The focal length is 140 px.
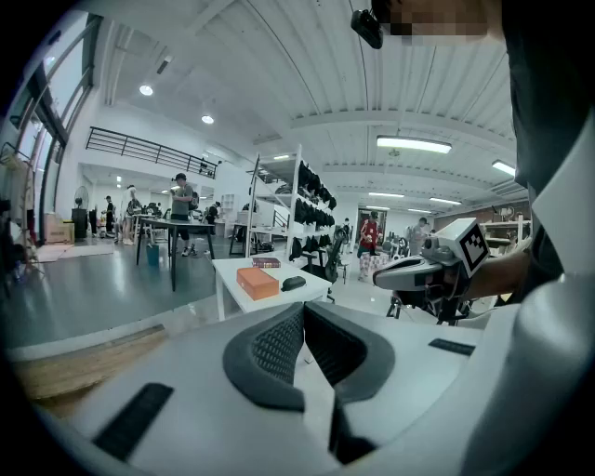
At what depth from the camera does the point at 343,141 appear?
2.529m

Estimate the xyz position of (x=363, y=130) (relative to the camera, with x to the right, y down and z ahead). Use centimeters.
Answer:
(112.6, -184.0, 204.3)

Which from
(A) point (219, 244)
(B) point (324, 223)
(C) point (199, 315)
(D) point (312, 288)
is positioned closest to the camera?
(D) point (312, 288)

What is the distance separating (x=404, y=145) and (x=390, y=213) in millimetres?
3821

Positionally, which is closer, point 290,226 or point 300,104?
point 290,226

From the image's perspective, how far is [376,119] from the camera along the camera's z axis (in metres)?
1.482

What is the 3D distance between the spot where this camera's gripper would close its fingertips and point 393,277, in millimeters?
146

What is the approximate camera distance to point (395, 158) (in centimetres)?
271.1

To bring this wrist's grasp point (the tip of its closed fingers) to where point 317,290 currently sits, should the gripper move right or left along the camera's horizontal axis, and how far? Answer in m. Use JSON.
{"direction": "right", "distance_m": 0.102}

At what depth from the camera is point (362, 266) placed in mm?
2857

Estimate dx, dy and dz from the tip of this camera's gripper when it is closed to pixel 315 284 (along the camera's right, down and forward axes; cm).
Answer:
(9.8, 28.4, 79.3)

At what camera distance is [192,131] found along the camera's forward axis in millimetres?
4049

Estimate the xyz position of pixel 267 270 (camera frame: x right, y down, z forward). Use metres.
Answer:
(-0.252, 0.283, 1.054)

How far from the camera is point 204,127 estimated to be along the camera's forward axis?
421.2cm

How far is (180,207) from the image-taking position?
7.206 feet

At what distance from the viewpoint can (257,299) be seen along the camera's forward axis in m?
0.630

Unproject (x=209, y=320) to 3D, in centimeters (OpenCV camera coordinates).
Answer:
(-82.6, 79.7, 103.6)

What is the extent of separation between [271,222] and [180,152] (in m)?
4.559

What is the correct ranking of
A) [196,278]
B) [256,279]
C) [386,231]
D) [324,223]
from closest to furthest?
[256,279]
[196,278]
[324,223]
[386,231]

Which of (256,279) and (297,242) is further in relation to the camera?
(297,242)

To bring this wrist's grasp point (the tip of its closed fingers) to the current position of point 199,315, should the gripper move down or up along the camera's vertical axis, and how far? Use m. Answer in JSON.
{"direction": "down", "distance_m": 0.714}

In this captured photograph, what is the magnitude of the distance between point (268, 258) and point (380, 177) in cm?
445.3

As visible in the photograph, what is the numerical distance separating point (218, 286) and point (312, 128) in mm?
2828

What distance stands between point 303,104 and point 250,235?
6.745ft

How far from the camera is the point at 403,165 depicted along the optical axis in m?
2.878

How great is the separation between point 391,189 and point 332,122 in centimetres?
408.6

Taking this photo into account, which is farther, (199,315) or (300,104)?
(300,104)
